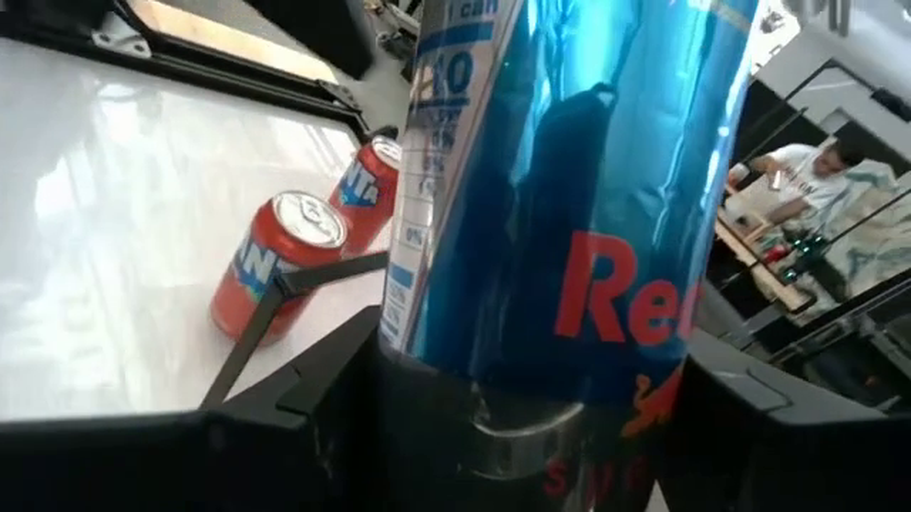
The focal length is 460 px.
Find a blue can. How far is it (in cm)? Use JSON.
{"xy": [574, 111], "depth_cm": 7.0}
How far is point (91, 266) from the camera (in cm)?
33.5
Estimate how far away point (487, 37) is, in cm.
7.2
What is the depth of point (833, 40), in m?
2.82
